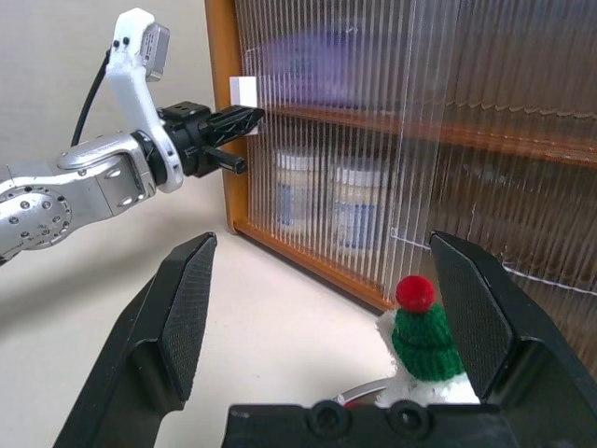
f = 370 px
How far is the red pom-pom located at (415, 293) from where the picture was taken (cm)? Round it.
Roughly 14 centimeters from the viewpoint.
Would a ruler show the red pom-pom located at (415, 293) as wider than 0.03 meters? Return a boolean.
false
